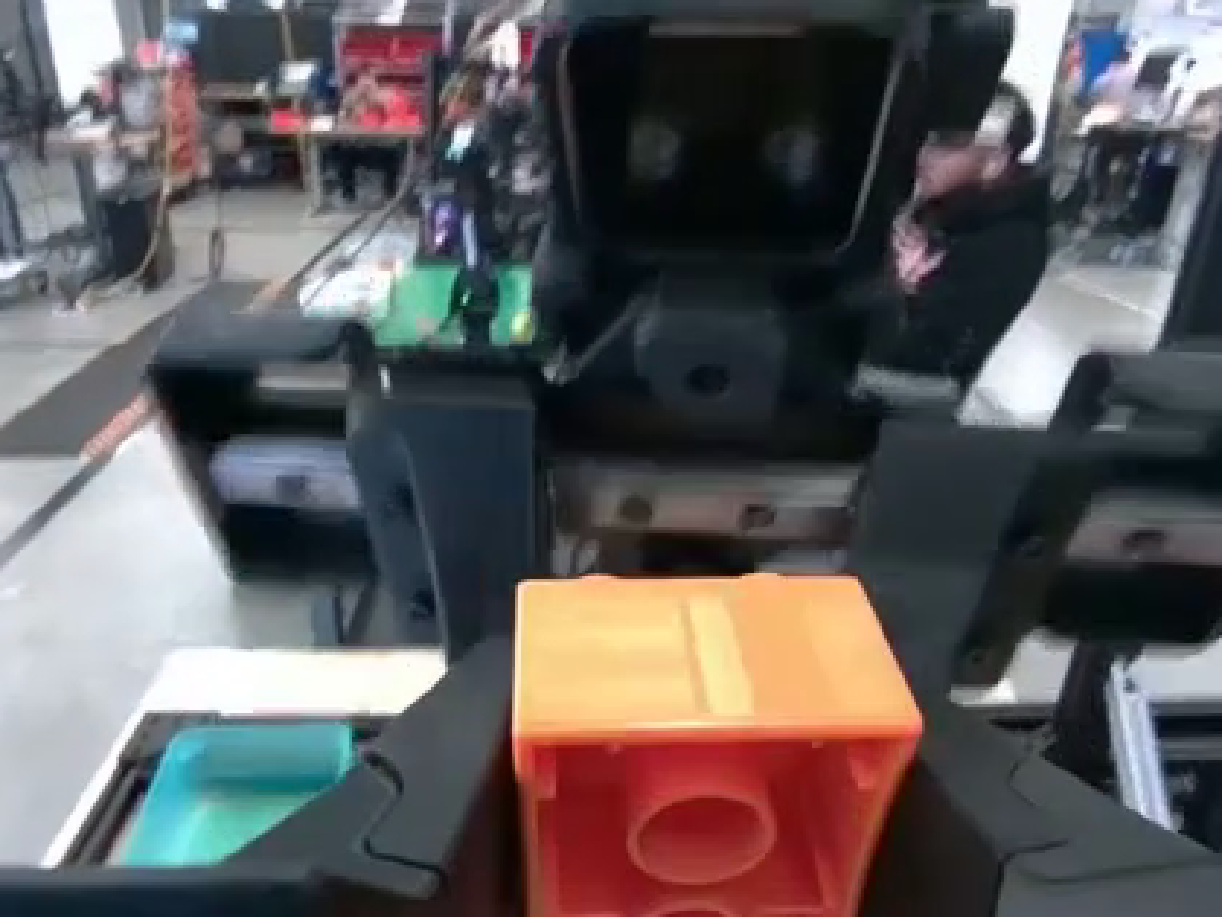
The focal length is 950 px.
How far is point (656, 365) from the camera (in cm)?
14.1
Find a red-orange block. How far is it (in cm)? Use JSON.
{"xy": [717, 720], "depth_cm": 7.3}
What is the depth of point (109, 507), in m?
3.05
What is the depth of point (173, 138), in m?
5.52
